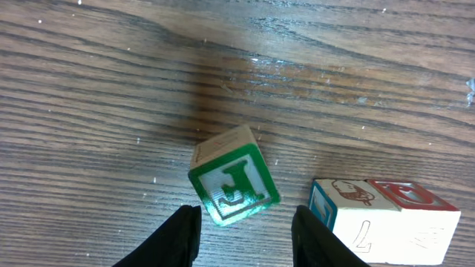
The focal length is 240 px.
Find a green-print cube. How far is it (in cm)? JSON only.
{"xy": [228, 174], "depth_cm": 9.3}
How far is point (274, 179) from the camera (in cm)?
13.1
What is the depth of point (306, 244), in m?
0.077
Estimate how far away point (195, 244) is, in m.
0.097
